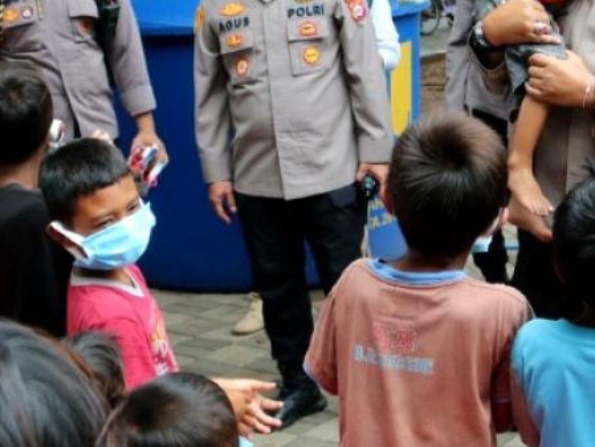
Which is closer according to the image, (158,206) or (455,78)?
(455,78)

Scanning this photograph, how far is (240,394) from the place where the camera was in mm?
2458

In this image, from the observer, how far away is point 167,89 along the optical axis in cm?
604

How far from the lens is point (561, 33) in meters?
3.46

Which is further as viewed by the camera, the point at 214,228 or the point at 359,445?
the point at 214,228

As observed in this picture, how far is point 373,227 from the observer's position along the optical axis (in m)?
5.88

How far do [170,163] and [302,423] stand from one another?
1.71 metres

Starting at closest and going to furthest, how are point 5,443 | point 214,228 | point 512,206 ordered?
1. point 5,443
2. point 512,206
3. point 214,228

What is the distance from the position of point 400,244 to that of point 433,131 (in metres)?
3.38

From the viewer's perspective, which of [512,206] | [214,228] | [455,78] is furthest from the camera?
[214,228]

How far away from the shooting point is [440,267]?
2.71m

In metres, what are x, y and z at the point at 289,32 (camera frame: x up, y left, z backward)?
(0.67, 0.03, -4.68)

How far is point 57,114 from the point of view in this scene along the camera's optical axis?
496 centimetres

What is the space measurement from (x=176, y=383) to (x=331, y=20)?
2.77 metres

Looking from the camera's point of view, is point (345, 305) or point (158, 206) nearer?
point (345, 305)

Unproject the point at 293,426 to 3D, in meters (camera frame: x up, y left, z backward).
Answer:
(-0.71, 0.01, -4.78)

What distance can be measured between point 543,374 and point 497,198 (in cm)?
43

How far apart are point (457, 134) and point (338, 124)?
2013 mm

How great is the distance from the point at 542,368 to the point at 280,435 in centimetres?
236

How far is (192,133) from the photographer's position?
6.05m

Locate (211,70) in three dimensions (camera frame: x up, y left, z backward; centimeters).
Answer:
(55, 31, -482)

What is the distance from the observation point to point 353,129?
15.7ft

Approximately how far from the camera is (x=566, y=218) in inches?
96.4
